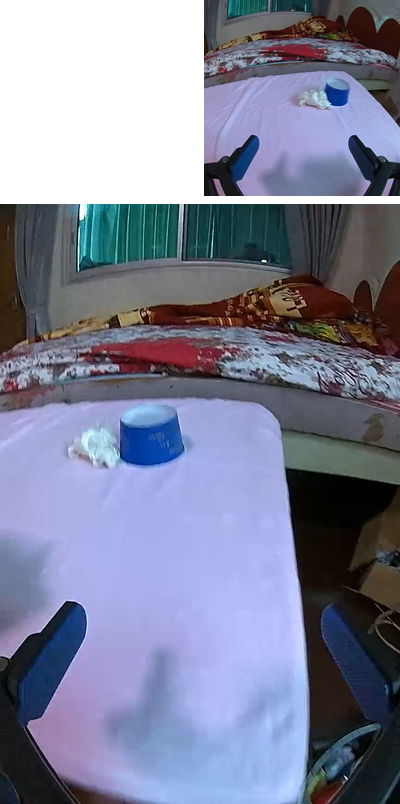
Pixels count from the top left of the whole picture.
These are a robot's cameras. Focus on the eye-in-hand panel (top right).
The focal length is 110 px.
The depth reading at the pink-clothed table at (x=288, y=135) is 8.5 inches.
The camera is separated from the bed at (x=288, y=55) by 19.0 inches.
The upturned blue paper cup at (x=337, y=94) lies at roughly 10.9 inches from the camera.
